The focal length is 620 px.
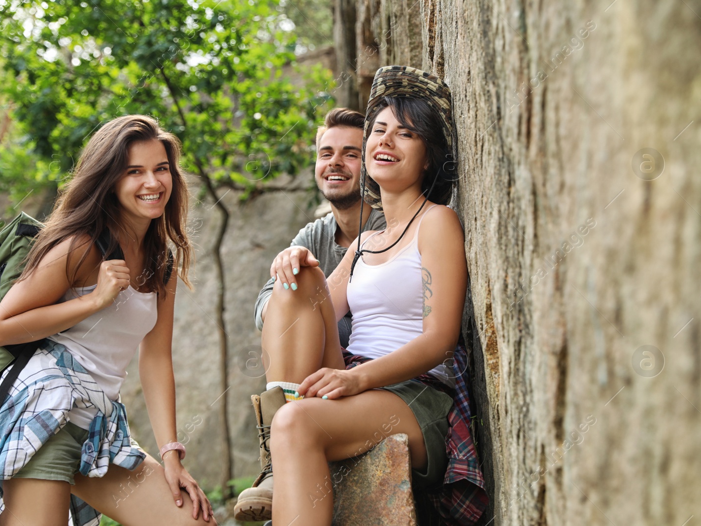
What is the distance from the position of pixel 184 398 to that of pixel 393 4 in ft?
17.2

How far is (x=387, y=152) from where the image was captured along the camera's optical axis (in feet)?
8.32

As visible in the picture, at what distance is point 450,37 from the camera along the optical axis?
8.20 ft

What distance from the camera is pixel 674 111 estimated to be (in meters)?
0.82

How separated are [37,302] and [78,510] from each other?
87 cm

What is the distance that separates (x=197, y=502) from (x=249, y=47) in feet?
16.1

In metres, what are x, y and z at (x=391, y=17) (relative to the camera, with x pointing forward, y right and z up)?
(4.71, 0.31, 1.86)

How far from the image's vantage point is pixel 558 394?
1.13 m

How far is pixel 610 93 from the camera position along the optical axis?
889 mm

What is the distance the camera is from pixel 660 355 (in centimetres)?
85

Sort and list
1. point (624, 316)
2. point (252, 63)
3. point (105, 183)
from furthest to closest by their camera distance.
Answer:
1. point (252, 63)
2. point (105, 183)
3. point (624, 316)

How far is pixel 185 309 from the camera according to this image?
316 inches

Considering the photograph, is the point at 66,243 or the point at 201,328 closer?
the point at 66,243

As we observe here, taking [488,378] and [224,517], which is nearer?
[488,378]

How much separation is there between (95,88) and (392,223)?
4155 millimetres

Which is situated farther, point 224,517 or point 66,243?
point 224,517

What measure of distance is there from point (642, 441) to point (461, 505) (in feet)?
4.50

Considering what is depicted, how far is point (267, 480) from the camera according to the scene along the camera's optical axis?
221cm

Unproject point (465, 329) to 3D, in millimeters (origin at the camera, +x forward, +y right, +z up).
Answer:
(2725, 507, -292)

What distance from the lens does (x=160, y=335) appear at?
108 inches

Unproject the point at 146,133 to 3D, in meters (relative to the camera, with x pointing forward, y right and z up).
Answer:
(2.68, -0.88, 0.56)

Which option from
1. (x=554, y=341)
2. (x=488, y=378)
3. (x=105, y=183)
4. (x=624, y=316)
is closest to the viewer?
(x=624, y=316)

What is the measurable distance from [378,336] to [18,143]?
4776mm
